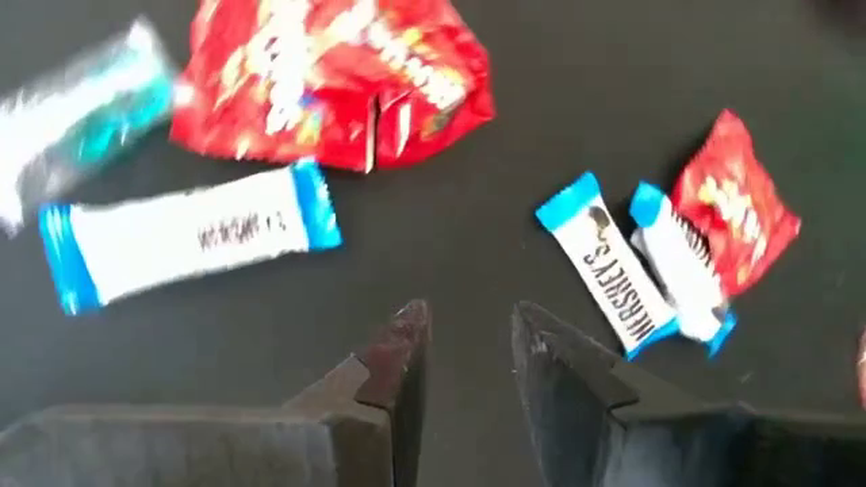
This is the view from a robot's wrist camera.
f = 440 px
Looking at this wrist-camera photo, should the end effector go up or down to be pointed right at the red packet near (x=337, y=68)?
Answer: up
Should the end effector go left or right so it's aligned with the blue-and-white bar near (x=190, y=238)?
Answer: left
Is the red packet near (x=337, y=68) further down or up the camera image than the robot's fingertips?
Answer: up
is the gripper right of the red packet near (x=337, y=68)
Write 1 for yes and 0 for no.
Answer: 1
